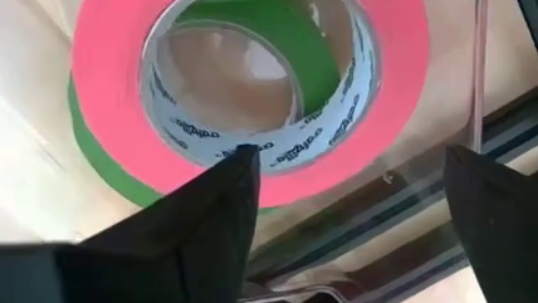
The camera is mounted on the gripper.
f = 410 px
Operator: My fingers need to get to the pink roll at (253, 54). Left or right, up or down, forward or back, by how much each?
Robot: Left by 4.2 centimeters, up by 0.6 centimeters, forward by 9.7 centimeters
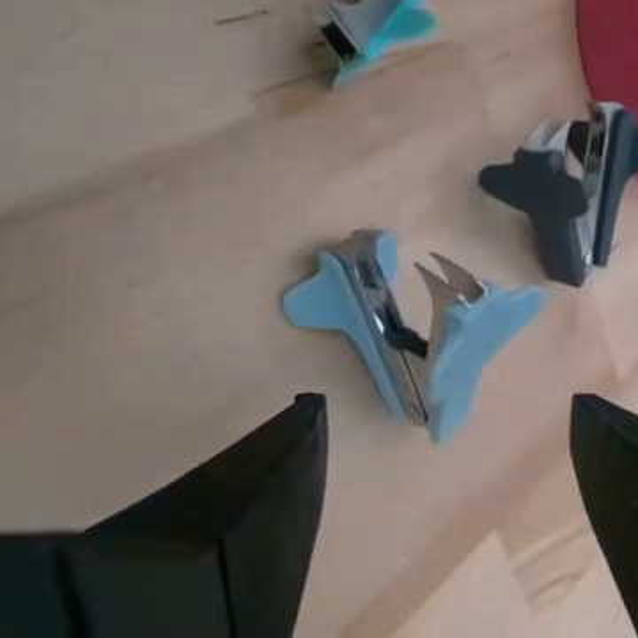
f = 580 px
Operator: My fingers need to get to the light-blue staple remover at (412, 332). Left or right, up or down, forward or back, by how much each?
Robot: Left by 0.8 centimeters, up by 0.4 centimeters, forward by 3.9 centimeters
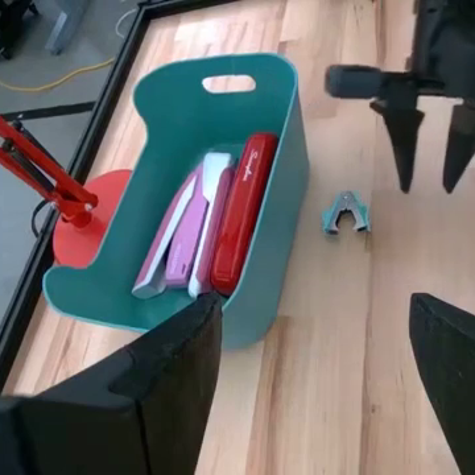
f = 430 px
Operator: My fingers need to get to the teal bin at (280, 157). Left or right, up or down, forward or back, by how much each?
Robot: Left by 1.1 centimeters, up by 0.1 centimeters, forward by 24.9 centimeters
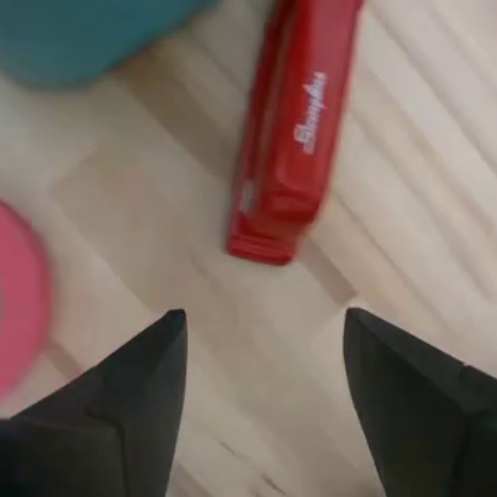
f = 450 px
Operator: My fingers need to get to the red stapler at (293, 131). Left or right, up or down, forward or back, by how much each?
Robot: Right by 1.6 centimeters, up by 3.7 centimeters, forward by 9.4 centimeters
